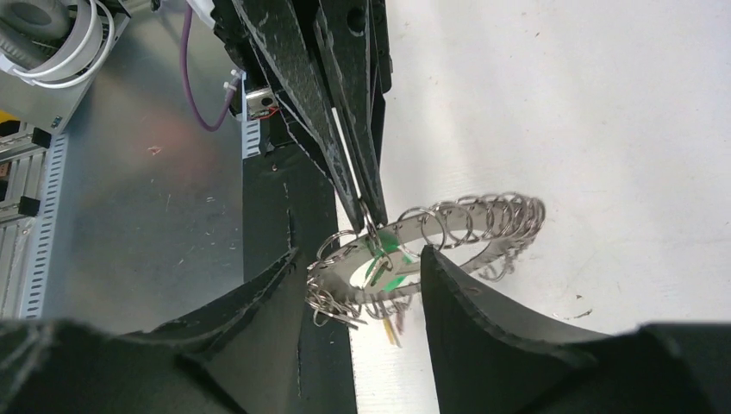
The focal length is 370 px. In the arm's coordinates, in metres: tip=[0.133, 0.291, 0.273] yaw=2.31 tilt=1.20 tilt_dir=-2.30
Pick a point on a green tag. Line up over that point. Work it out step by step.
Green tag: at (390, 236)
Going straight down, the gripper lands at: (379, 264)
Error right in the image ≈ 0.008 m
Error up in the image ≈ 0.010 m
Image right, in the arm's axes = (cos(yaw), sin(yaw)) = (cos(2.31), sin(2.31)) = (-0.674, 0.739)
Image up, in the arm's axes = (-sin(yaw), cos(yaw)) = (-0.739, -0.674)
Move = error right · image right + error up · image up = 0.008 · (-0.674, 0.739) + 0.010 · (-0.739, -0.674) = (-0.013, -0.001) m
Target = tip + move = (0.133, 0.291) + (-0.013, -0.001) = (0.120, 0.290) m
Distance to move = √((-0.013)² + (-0.001)²) = 0.013 m
Lined up already (within 0.02 m)? 0.013 < 0.02, so yes
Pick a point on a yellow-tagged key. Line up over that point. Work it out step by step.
Yellow-tagged key: at (392, 329)
Going straight down, the gripper lands at: (379, 264)
Error right in the image ≈ -0.044 m, ignoring height (the point only appears right of the landing spot because of the viewpoint)
Error up in the image ≈ -0.030 m
Image right, in the arm's axes = (cos(yaw), sin(yaw)) = (cos(2.31), sin(2.31)) = (-0.674, 0.739)
Image up, in the arm's axes = (-sin(yaw), cos(yaw)) = (-0.739, -0.674)
Move = error right · image right + error up · image up = -0.044 · (-0.674, 0.739) + (-0.030) · (-0.739, -0.674) = (0.052, -0.012) m
Target = tip + move = (0.133, 0.291) + (0.052, -0.012) = (0.185, 0.279) m
Distance to move = √(0.052² + (-0.012)²) = 0.053 m
Lined up already (within 0.02 m)? 0.053 ≥ 0.02, so no
